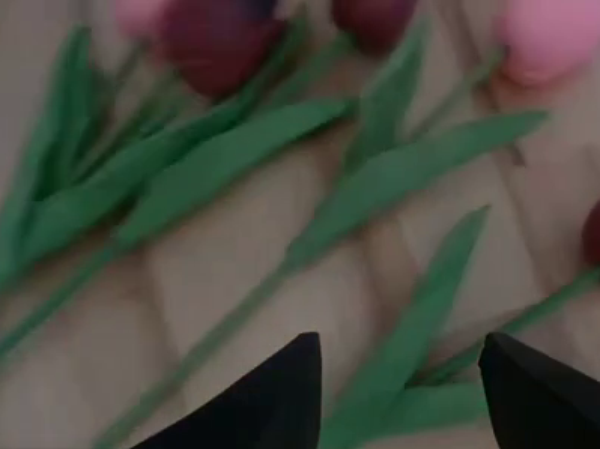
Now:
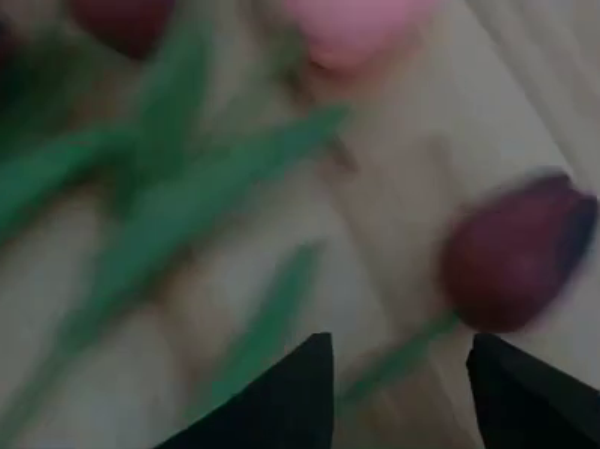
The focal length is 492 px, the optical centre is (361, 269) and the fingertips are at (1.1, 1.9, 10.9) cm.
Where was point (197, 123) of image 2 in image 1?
[407, 113]
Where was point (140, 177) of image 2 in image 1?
[364, 146]
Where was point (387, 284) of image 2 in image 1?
[538, 250]
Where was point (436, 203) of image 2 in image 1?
[584, 194]
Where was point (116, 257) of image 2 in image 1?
[338, 205]
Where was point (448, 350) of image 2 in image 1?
[582, 309]
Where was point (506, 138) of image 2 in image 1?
out of view
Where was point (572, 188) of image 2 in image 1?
out of view
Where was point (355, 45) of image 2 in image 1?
[547, 68]
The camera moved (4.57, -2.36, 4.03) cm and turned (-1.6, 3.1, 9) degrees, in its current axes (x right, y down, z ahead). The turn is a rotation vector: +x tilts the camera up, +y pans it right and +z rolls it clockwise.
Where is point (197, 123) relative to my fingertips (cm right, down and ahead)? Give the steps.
Same point in image 1: (407, 113)
Lens distortion: small
Without the rotation = (407, 113) rotated by (1.6, -3.1, -9) degrees = (354, 95)
Disparity in x = 354 − 197 = 157 px
Pixels from centre = 354 − 361 = -7 px
Depth = (focal length × move right − pixels from centre × move ahead) / disparity = (492 × 4.57 − (-7) × 4.03) / 157 = (2248.44 − (-28.21)) / 157 = 2276.65 / 157 = 14.5 cm
Right of the camera = (x − centre x) × depth / focal length = (197 − 361) × 14.5 / 492 = -4.8 cm
Down from the camera = (y − centre y) × depth / focal length = (123 − 269) × 14.5 / 492 = -4.3 cm
Offset = (right, down, depth) − fingertips = (-4.8, -4.3, 14.5) − (1.1, 1.9, 10.9) = (-5.9, -6.2, 3.6) cm
Between the fingers? no
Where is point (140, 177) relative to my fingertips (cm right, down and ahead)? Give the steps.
Same point in image 1: (364, 146)
Lens distortion: small
Without the rotation = (364, 146) rotated by (1.6, -3.1, -9) degrees = (317, 134)
Disparity in x = 317 − 140 = 177 px
Pixels from centre = 317 − 361 = -44 px
Depth = (focal length × move right − pixels from centre × move ahead) / disparity = (492 × 4.57 − (-44) × 4.03) / 177 = (2248.44 − (-177.32)) / 177 = 2425.76 / 177 = 13.7 cm
Right of the camera = (x − centre x) × depth / focal length = (140 − 361) × 13.7 / 492 = -6.2 cm
Down from the camera = (y − centre y) × depth / focal length = (177 − 269) × 13.7 / 492 = -2.6 cm
Offset = (right, down, depth) − fingertips = (-6.2, -2.6, 13.7) − (1.1, 1.9, 10.9) = (-7.3, -4.5, 2.8) cm
Between the fingers? no
